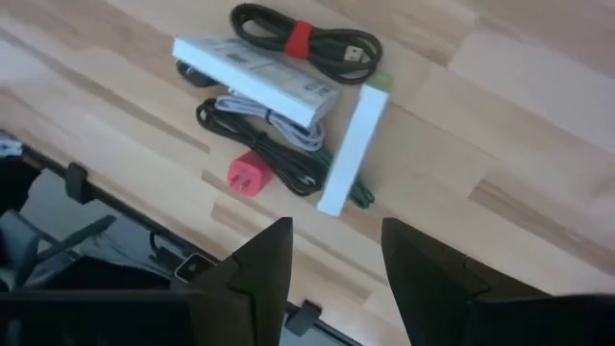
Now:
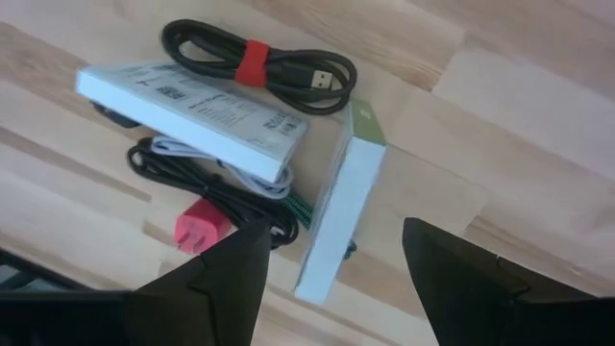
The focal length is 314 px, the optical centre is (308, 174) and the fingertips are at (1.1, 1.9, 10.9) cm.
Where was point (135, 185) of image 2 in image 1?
[199, 137]
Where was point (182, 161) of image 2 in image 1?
[237, 119]
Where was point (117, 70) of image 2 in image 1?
[200, 39]
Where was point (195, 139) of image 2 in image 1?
[253, 91]
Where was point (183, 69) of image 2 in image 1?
[244, 43]
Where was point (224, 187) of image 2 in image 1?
[269, 142]
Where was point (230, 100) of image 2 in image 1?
[279, 67]
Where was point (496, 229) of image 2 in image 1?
[501, 193]
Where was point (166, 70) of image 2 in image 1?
[232, 43]
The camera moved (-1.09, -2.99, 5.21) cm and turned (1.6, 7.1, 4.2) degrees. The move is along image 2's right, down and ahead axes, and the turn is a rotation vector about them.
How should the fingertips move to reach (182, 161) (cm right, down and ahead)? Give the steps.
Same point in image 1: (237, 119)
Lens distortion: small
Without the rotation = (237, 119) rotated by (-1.6, -7.1, -4.2) degrees = (191, 133)
Shift in y = 133 − 161 = -28 px
Pixels from centre = 133 − 174 = -41 px
Depth = (focal length × move down − pixels from centre × move ahead) / shift = (314 × (-2.99) − (-41) × 5.21) / (-28) = (-938.86 − (-213.61)) / (-28) = -725.25 / (-28) = 25.9 cm
Right of the camera = (x − centre x) × depth / focal length = (182 − 308) × 25.9 / 314 = -10.4 cm
Down from the camera = (y − centre y) × depth / focal length = (161 − 174) × 25.9 / 314 = -1.1 cm
Offset = (right, down, depth) − fingertips = (-10.4, -1.1, 25.9) − (1.1, 1.9, 10.9) = (-11.5, -3.0, 15.0) cm
Between the fingers? no
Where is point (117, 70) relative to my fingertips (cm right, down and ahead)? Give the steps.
Same point in image 1: (200, 39)
Lens distortion: small
Without the rotation = (200, 39) rotated by (-1.6, -7.1, -4.2) degrees = (146, 52)
Shift in x = 146 − 117 = 29 px
Pixels from centre = 146 − 308 = -162 px
Depth = (focal length × move right − pixels from centre × move ahead) / shift = (314 × (-1.09) − (-162) × 5.21) / 29 = (-342.26 − (-844.02)) / 29 = 501.76 / 29 = 17.3 cm
Right of the camera ≈ -10.7 cm
Down from the camera ≈ -5.8 cm
Offset = (right, down, depth) − fingertips = (-10.7, -5.8, 17.3) − (1.1, 1.9, 10.9) = (-11.8, -7.7, 6.4) cm
Between the fingers? no
